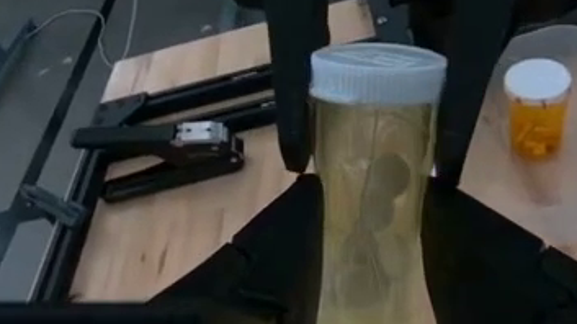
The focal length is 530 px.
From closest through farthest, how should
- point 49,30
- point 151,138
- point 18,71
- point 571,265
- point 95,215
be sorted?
1. point 571,265
2. point 151,138
3. point 95,215
4. point 18,71
5. point 49,30

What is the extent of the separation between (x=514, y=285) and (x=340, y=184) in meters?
0.05

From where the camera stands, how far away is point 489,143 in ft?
1.39

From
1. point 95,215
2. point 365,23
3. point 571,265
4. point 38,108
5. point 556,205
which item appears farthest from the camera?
point 38,108

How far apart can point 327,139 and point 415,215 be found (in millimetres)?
25

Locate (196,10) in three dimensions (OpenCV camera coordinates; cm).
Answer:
(-43.0, -71.7, 249.2)

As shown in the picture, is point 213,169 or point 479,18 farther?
point 213,169

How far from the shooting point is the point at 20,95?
2432 mm

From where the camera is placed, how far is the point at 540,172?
1.282 feet

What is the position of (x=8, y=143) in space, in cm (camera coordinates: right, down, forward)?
(-111.4, -8.0, 220.7)

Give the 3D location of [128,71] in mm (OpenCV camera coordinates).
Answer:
(-197, -113, 663)

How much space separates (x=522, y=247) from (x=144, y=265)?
42.0cm

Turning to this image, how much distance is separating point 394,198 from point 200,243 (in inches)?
14.32

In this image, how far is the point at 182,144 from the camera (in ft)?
1.53

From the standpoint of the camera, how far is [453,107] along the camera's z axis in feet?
0.35

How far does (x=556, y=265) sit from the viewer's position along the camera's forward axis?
67mm

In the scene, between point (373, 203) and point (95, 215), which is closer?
point (373, 203)

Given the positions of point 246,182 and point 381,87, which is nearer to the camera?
point 381,87

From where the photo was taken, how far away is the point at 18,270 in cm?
172.1

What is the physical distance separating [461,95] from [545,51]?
32.2 centimetres

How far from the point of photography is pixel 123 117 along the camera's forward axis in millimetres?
560

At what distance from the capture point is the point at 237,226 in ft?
1.49
